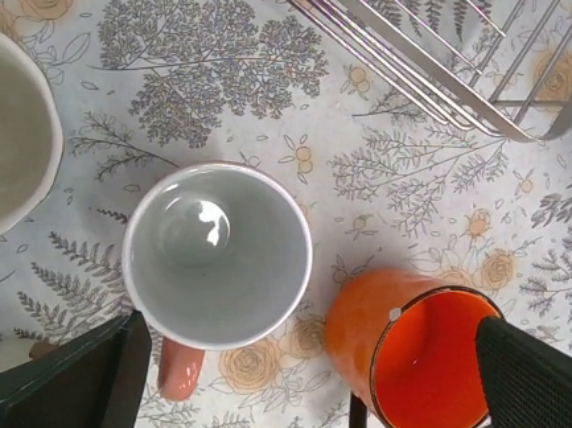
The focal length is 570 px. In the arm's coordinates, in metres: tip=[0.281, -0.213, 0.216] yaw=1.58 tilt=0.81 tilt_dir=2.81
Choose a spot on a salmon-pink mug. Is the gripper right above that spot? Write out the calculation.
Salmon-pink mug: at (218, 256)
Going straight down, the gripper lands at: (200, 242)
Error right in the image ≈ 0.011 m
Error up in the image ≈ -0.009 m
Image right, in the arm's axes = (cos(yaw), sin(yaw)) = (cos(1.58), sin(1.58)) = (-0.009, 1.000)
Image up, in the arm's axes = (-sin(yaw), cos(yaw)) = (-1.000, -0.009)
Move = error right * image right + error up * image up = 0.011 * (-0.009, 1.000) + (-0.009) * (-1.000, -0.009) = (0.009, 0.011) m
Goal = tip + move = (0.281, -0.213) + (0.009, 0.011) = (0.290, -0.202) m
Length of the move = sqrt(0.009^2 + 0.011^2) = 0.014 m
Lined up (within 0.02 m)? 0.014 < 0.02, so yes
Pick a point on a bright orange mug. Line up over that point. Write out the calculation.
Bright orange mug: at (420, 357)
Going straight down, the gripper lands at: (200, 242)
Error right in the image ≈ 0.142 m
Error up in the image ≈ -0.080 m
Image right, in the arm's axes = (cos(yaw), sin(yaw)) = (cos(1.58), sin(1.58)) = (-0.009, 1.000)
Image up, in the arm's axes = (-sin(yaw), cos(yaw)) = (-1.000, -0.009)
Move = error right * image right + error up * image up = 0.142 * (-0.009, 1.000) + (-0.080) * (-1.000, -0.009) = (0.079, 0.143) m
Goal = tip + move = (0.281, -0.213) + (0.079, 0.143) = (0.360, -0.070) m
Length of the move = sqrt(0.079^2 + 0.143^2) = 0.163 m
Already lined up (within 0.02 m)? 0.163 >= 0.02, so no
